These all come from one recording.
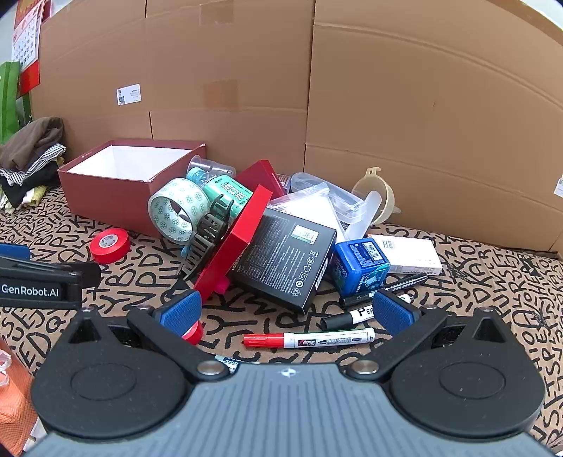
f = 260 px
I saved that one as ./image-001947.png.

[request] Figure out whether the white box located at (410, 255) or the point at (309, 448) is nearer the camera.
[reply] the point at (309, 448)
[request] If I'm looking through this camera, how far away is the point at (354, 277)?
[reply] around 29.3 centimeters
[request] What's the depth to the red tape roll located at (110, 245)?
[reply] around 35.3 centimeters
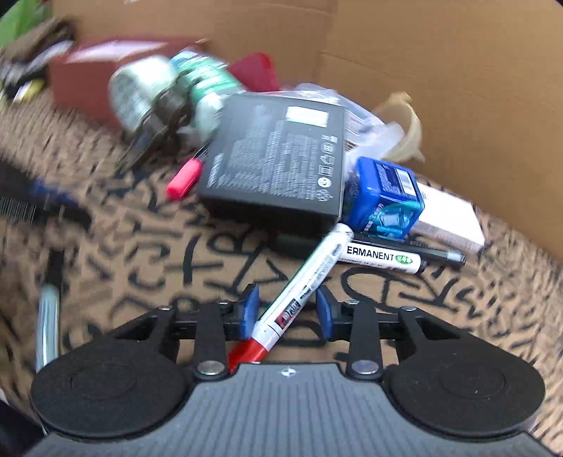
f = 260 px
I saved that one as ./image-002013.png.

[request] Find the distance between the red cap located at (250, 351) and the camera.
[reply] around 11.3 centimeters
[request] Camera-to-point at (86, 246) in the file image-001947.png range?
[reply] around 36.6 centimeters
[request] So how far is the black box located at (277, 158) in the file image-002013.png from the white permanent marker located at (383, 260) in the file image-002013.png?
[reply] around 11.2 centimeters
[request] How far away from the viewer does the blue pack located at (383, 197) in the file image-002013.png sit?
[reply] around 18.9 centimeters
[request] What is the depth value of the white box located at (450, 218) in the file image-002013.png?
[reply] around 25.0 centimeters
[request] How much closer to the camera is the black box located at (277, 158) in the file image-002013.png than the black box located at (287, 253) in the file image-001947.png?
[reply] 11.3 centimeters
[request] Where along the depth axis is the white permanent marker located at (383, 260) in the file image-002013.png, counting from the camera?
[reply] around 19.7 centimeters
